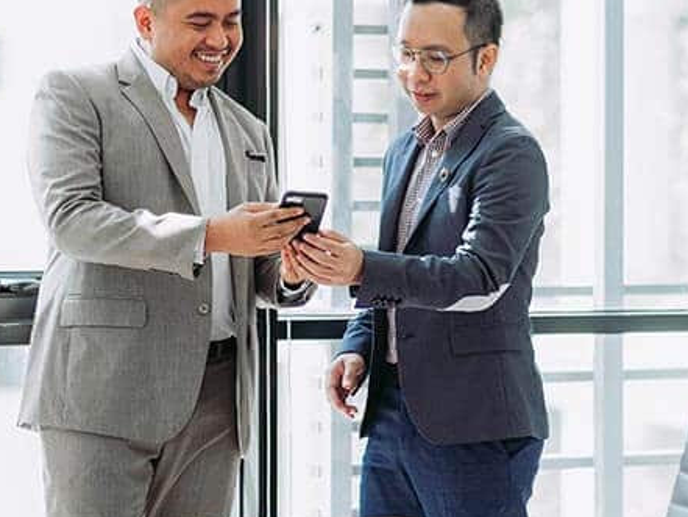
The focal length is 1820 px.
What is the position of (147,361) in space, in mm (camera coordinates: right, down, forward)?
(-443, 232, 4097)

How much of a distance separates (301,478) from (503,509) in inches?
41.6

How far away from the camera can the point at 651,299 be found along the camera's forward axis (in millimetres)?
5518

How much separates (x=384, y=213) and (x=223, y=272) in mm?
427

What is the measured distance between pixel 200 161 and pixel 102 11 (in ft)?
2.90

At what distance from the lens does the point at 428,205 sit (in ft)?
13.9

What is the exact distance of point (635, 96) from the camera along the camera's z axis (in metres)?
5.49

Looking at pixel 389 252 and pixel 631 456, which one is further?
pixel 631 456

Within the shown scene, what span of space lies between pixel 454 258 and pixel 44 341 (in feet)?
3.11

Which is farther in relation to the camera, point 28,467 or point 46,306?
point 28,467

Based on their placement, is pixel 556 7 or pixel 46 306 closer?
pixel 46 306

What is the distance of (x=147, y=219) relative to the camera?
13.0 feet

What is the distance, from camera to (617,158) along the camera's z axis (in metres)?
5.46

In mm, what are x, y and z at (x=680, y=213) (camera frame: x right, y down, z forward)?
(1017, -137, 5540)

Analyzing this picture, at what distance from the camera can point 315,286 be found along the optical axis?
4.38m

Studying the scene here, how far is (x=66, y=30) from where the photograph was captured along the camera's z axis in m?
4.92

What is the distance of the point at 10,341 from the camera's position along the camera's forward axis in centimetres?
483

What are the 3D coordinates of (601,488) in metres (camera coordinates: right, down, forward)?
(0.77, 0.69, 5.49)

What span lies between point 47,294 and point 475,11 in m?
1.20

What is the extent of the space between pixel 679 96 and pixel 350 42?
1.09 m

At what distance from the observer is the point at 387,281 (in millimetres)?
4074
